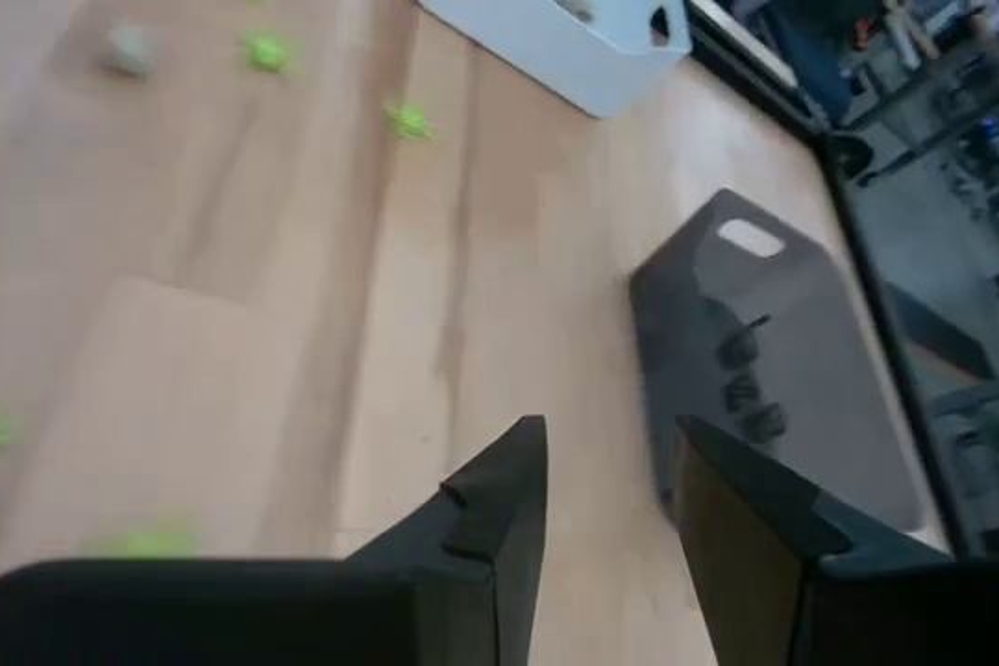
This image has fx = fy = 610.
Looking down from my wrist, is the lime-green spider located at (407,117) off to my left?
yes

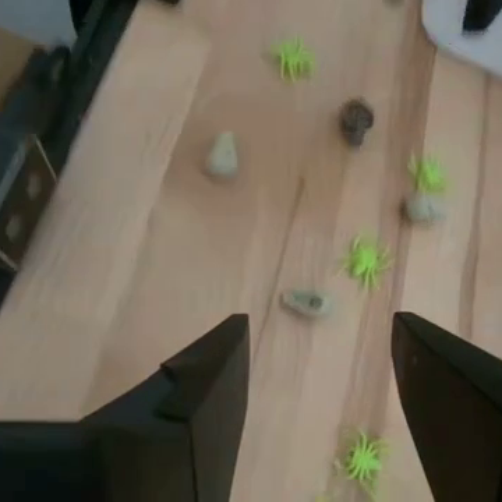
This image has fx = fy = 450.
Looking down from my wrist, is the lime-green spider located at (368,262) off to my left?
no

